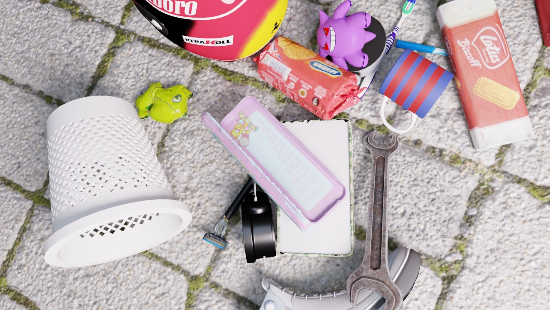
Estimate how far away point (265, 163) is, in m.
0.50
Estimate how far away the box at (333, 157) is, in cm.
59.5
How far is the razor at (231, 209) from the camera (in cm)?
62.4
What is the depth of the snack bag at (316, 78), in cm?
59.0
